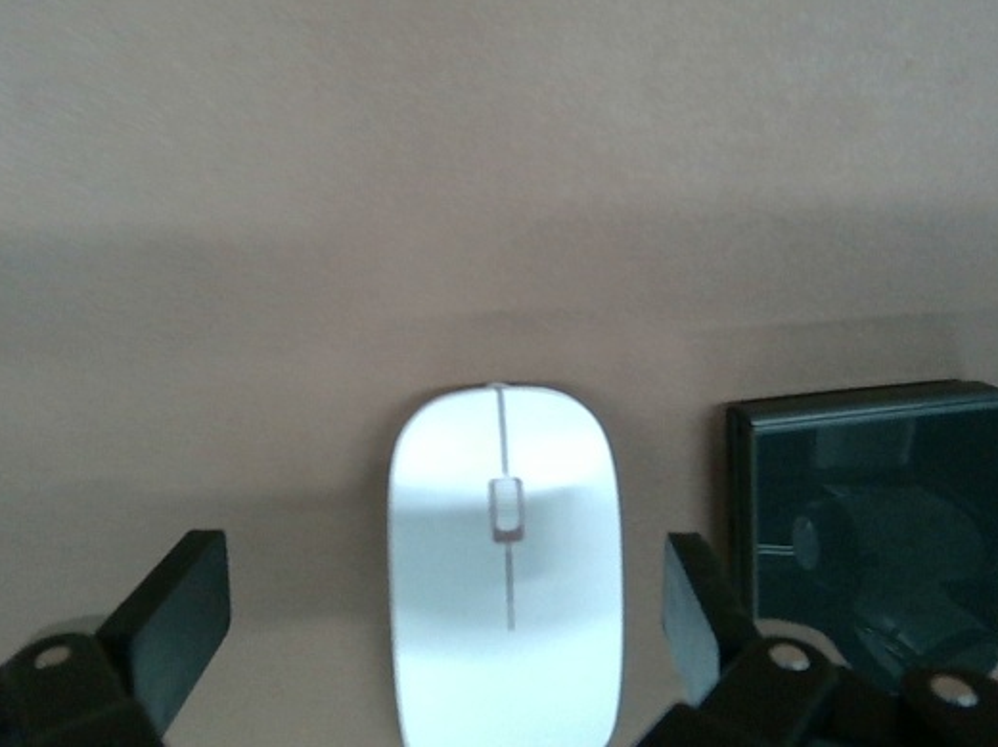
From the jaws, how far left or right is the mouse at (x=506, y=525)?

It comes to 1.4cm right.

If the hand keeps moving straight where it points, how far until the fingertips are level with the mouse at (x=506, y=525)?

1.0cm more.

